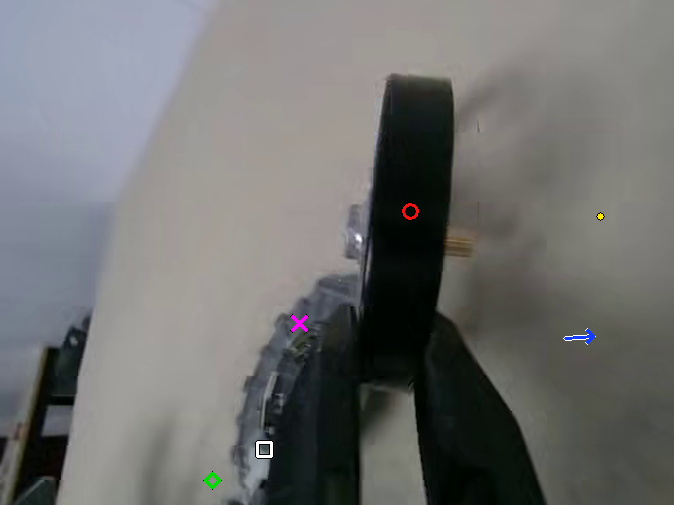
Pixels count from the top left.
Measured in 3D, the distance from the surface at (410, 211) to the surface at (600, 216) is 57 mm.
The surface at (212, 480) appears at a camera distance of 228 mm.
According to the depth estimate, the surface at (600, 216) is 101 mm from the camera.
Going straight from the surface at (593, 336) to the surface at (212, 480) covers 209 mm.
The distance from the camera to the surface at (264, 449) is 156 mm.
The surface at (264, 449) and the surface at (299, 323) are 47 mm apart.
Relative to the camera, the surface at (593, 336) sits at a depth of 95 mm.
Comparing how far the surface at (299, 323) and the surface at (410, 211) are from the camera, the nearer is the surface at (410, 211).
